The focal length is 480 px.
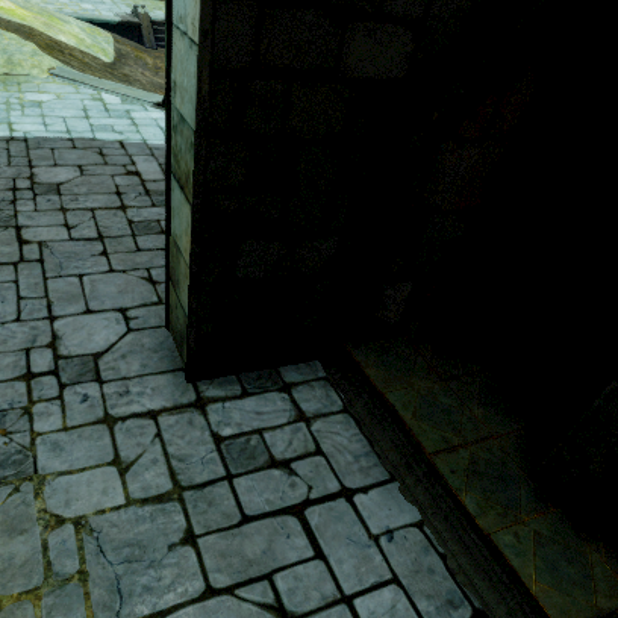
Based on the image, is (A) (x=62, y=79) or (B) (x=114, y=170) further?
(A) (x=62, y=79)

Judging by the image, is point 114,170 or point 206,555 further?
point 114,170

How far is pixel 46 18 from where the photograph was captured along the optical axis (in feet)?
57.3

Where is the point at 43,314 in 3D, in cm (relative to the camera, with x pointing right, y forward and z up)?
(-307, 533, -8)

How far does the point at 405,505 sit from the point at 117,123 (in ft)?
32.9

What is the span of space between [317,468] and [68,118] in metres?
9.75

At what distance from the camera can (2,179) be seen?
25.4 ft

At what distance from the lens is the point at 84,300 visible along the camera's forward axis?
567 centimetres

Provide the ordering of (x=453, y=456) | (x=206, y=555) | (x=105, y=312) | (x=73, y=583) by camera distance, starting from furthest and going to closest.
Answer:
(x=105, y=312)
(x=453, y=456)
(x=206, y=555)
(x=73, y=583)

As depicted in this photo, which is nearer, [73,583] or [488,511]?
[73,583]

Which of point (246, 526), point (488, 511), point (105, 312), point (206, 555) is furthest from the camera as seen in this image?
point (105, 312)

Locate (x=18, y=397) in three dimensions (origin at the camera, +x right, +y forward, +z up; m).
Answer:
(-2.78, 4.33, -0.86)

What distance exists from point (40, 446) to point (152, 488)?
1087 mm

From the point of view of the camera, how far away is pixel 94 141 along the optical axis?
9.69 metres

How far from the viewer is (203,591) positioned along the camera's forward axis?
3284mm

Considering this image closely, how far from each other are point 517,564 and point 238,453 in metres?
2.41

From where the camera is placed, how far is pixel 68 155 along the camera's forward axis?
8.97 meters

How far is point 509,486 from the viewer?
14.1ft

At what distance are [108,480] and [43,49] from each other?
14765mm

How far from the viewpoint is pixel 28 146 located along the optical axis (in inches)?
353

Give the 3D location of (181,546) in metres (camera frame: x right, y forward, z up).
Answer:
(-1.00, 3.51, -1.85)

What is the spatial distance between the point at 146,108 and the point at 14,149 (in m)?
3.94

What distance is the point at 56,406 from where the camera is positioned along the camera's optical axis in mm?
4330
